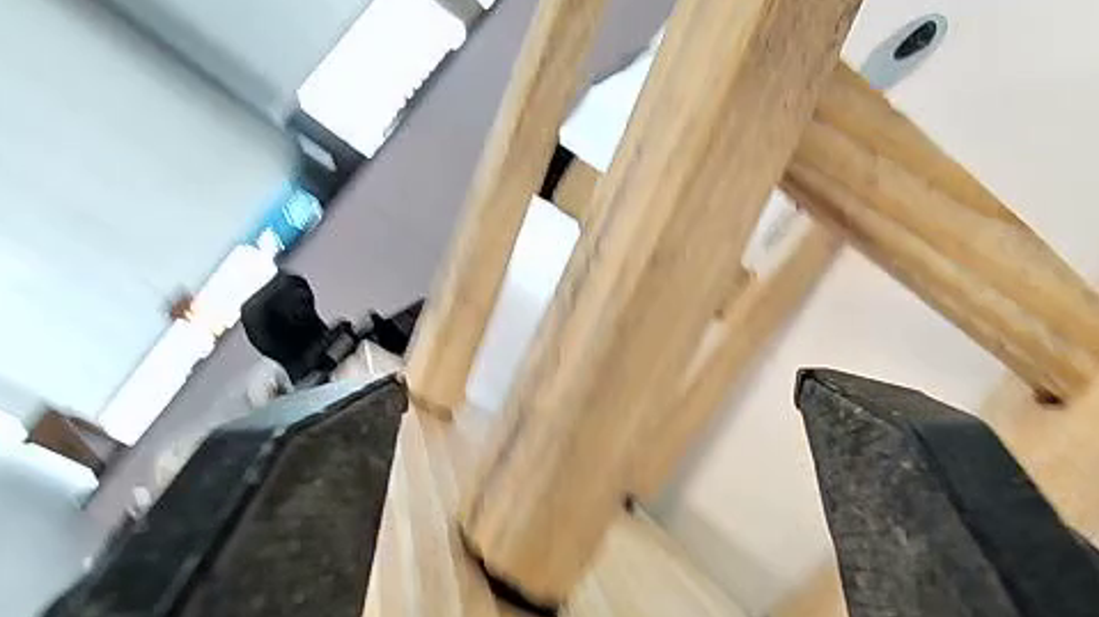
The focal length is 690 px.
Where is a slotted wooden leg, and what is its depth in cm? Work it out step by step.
Position in the image: (742, 111)
Endpoints: (621, 147), (761, 207)
Size in pixels = √((761 − 621)² + (207 − 147)²) = 152 px
Real size ≈ 2.5 cm
Distance = focal length × real size / size in pixels = 690 × 2.5 / 152 = 11.3 cm
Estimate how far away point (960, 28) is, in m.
0.355
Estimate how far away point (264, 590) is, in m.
0.062
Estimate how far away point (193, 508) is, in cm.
6.2
